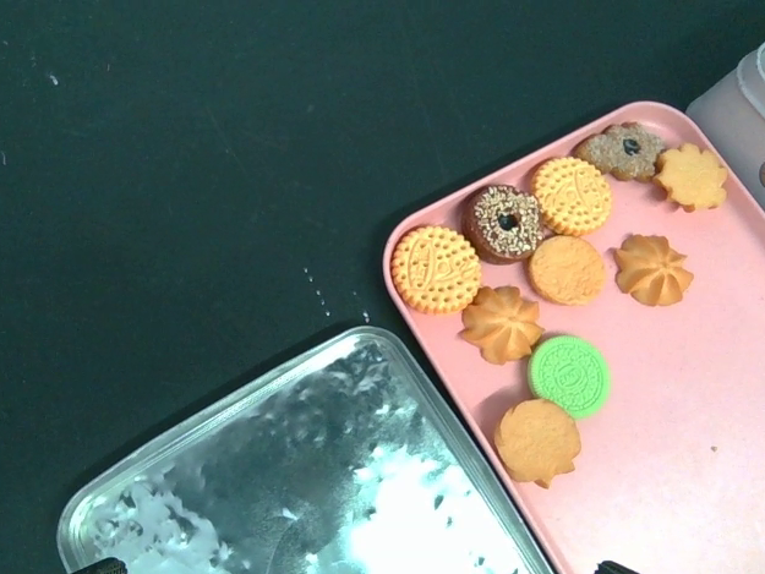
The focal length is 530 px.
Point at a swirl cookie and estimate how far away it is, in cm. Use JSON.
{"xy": [621, 152], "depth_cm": 31.1}
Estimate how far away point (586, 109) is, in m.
0.334
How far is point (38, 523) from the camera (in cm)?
24.7
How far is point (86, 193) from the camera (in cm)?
29.1
